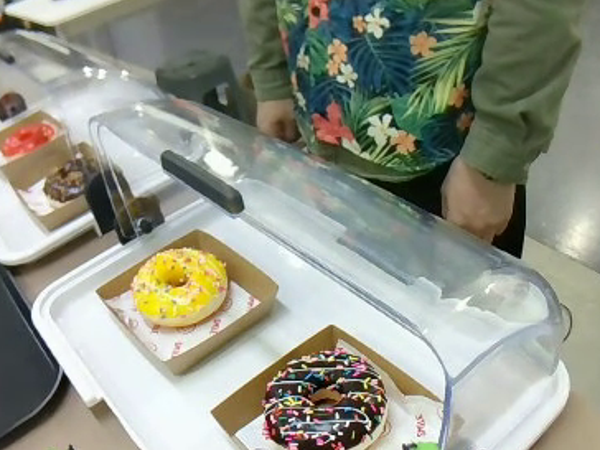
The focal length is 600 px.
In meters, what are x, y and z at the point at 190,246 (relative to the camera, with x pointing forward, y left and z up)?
(0.624, 0.116, -0.022)

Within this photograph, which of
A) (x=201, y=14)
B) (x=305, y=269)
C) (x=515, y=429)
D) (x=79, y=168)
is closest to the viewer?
(x=515, y=429)

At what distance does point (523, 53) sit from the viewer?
1.876ft

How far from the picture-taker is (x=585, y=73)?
2825 mm

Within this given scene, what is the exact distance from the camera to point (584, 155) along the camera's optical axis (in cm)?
223.5

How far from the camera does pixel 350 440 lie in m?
0.405

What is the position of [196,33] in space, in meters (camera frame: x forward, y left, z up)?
(3.693, 0.654, 1.241)

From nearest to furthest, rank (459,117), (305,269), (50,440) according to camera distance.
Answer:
(50,440) → (305,269) → (459,117)

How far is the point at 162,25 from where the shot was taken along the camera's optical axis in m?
3.947

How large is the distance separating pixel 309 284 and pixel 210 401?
15.7 cm

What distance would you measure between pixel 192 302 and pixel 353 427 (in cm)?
20.6

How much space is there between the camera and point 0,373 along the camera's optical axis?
1.767 ft

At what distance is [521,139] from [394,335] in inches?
10.90

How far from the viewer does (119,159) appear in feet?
2.015

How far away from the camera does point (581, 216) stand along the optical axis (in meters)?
1.936

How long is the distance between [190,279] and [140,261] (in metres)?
0.082

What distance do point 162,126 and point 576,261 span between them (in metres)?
1.609

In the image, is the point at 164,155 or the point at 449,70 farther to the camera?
the point at 449,70

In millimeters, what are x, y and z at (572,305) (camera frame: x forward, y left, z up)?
(1578, -782, -219)

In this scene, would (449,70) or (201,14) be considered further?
(201,14)

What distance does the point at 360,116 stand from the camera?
28.16 inches

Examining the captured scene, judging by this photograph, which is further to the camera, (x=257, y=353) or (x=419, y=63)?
(x=419, y=63)

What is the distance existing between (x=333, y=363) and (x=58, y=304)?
313mm
